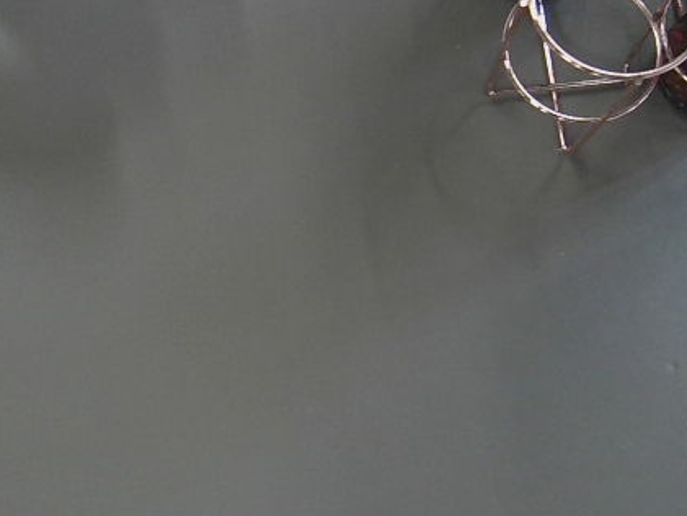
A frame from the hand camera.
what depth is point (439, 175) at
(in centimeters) 46.0
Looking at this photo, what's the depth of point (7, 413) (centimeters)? 43.5
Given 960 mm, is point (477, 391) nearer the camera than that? Yes
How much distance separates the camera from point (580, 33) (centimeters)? 47.7
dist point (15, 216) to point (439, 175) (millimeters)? 259
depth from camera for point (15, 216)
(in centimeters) 45.7
